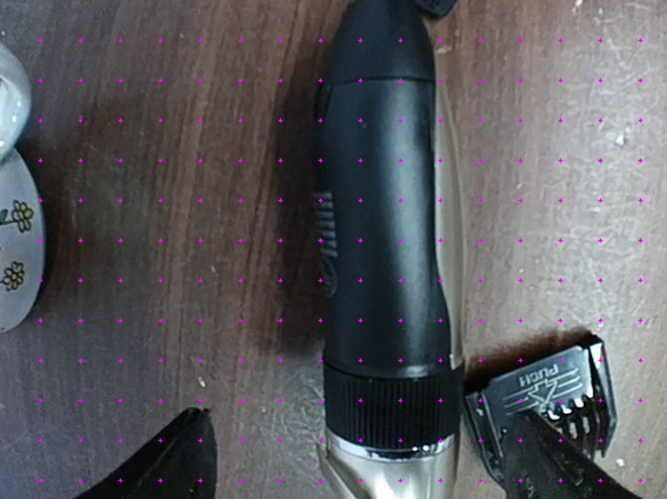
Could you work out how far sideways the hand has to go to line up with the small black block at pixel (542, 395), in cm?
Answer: right 5.8 centimeters
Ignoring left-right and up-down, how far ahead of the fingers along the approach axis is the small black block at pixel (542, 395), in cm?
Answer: approx. 2.6 centimeters
